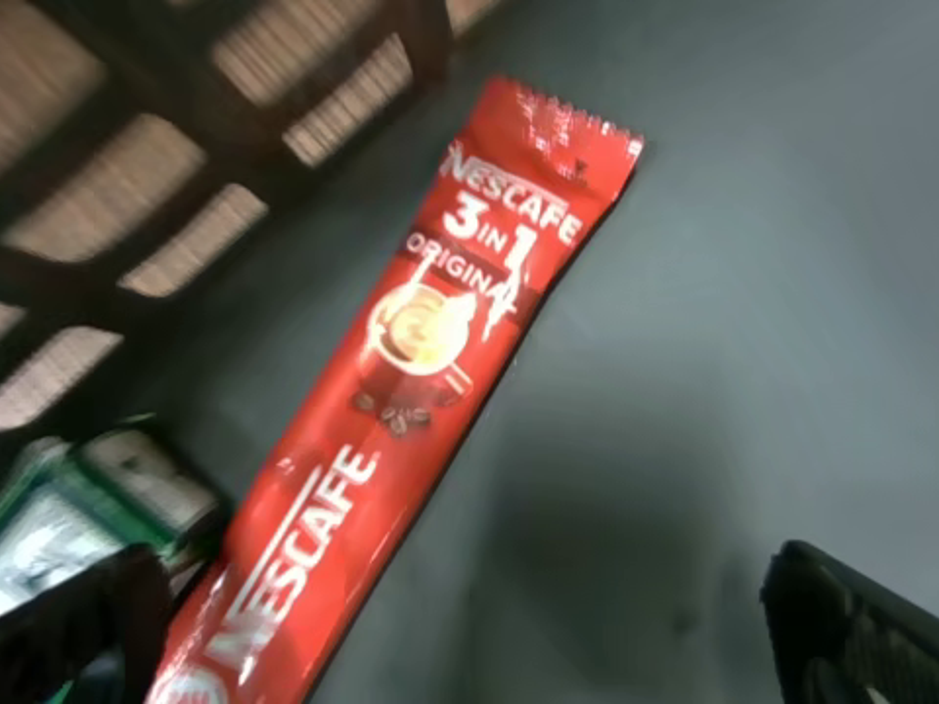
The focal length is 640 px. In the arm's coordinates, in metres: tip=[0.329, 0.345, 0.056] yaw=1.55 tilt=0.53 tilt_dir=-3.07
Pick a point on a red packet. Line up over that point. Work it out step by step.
Red packet: at (536, 167)
Going straight down, the gripper lands at: (476, 526)
Error right in the image: about 0.012 m
Error up in the image: about 0.074 m
Image right, in the arm's axes = (cos(yaw), sin(yaw)) = (cos(1.55), sin(1.55)) = (0.021, 1.000)
Image up, in the arm's axes = (-sin(yaw), cos(yaw)) = (-1.000, 0.021)
Move = error right * image right + error up * image up = 0.012 * (0.021, 1.000) + 0.074 * (-1.000, 0.021) = (-0.074, 0.014) m
Goal = tip + move = (0.329, 0.345) + (-0.074, 0.014) = (0.255, 0.359) m
Distance to move = sqrt((-0.074)^2 + 0.014^2) = 0.075 m
Already lined up (within 0.02 m)? 0.075 >= 0.02, so no
